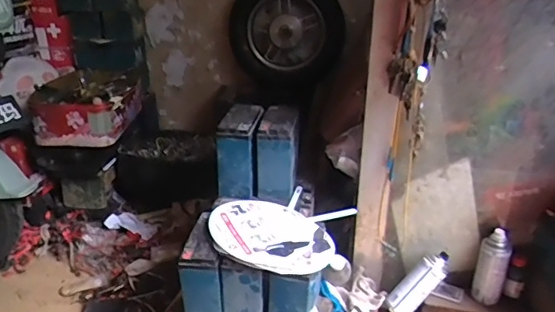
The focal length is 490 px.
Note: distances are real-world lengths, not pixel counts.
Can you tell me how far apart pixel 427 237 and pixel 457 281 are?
0.129 metres

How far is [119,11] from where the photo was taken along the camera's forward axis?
1.676 metres

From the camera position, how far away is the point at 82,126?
1.356 metres

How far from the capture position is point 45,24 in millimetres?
1640

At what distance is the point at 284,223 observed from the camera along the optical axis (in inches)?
40.22

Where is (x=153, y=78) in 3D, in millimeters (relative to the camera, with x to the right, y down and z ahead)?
(-488, -304, 1911)

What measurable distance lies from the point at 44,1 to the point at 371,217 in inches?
50.73

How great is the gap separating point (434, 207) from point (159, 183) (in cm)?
94.9

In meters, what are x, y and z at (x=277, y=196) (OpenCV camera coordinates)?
(0.001, 0.095, 1.134)

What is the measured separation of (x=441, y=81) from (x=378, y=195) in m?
0.282

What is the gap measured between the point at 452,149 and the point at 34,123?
110.3 centimetres

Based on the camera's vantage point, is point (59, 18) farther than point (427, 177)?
Yes

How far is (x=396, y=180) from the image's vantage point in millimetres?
1062

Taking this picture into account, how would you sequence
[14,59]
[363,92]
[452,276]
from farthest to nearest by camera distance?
[14,59] → [452,276] → [363,92]

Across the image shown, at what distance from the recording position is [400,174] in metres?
1.055

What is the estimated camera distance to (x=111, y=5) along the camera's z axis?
1.658 metres

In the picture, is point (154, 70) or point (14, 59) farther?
point (154, 70)

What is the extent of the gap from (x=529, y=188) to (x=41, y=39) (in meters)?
1.551

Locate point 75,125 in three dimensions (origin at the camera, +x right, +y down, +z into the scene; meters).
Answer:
(-0.565, -0.086, 1.356)

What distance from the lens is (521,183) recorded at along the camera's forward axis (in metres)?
1.051

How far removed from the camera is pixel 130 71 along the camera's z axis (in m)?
1.627

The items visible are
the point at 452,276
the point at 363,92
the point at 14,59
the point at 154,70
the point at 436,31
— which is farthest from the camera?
the point at 154,70

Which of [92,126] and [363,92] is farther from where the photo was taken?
[92,126]
